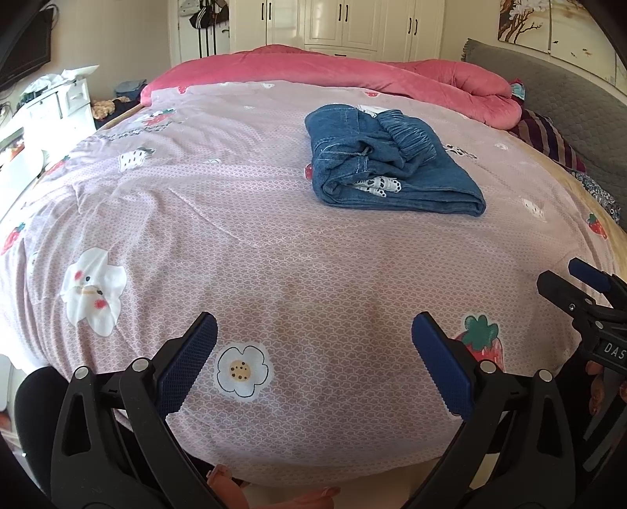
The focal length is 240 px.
In this picture, how far from the camera is the spot at (142,273)?
roughly 148 millimeters

Tell me how far into the scene the spot at (129,174) sits, measured from the camera.
roughly 247 millimeters

I'd like the distance from the camera to the spot at (185,419).
roughly 99 millimeters

What's the distance from my viewpoint to the spot at (183,234)?
roughly 179 millimeters

